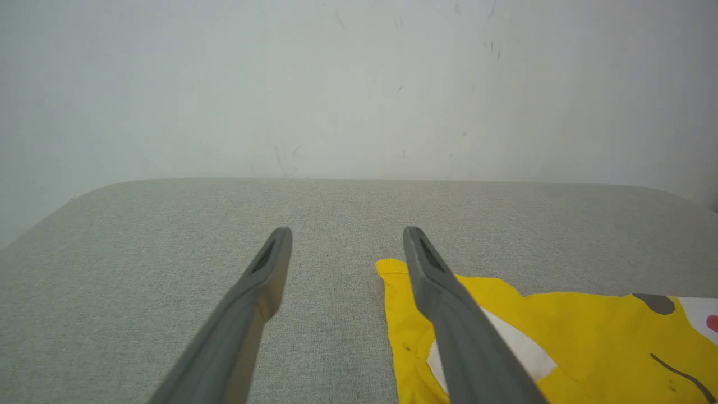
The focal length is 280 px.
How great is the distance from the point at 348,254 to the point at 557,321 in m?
0.175

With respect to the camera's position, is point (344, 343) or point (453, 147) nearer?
point (344, 343)

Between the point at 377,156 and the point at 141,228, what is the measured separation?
0.427 m

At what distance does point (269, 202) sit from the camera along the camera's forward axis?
356 millimetres

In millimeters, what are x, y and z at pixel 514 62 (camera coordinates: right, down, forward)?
(301, -253, 525)

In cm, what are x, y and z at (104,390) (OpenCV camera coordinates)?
(-15.5, 12.1, 15.9)

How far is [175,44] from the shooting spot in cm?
46.1

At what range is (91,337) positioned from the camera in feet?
0.616

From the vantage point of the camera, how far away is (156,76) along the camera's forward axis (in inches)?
18.95

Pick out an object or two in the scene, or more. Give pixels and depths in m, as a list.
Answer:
- garment (561, 336): 0.192 m
- pale wall (359, 85): 0.522 m

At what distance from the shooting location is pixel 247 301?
0.231ft

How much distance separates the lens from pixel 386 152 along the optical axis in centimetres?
59.5

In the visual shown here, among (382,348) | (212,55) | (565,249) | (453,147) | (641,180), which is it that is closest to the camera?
(382,348)

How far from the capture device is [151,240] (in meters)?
0.282

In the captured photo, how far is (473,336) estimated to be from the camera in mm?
62

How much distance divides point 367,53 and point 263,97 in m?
0.207

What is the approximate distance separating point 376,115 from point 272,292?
513mm

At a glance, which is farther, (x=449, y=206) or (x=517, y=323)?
(x=449, y=206)
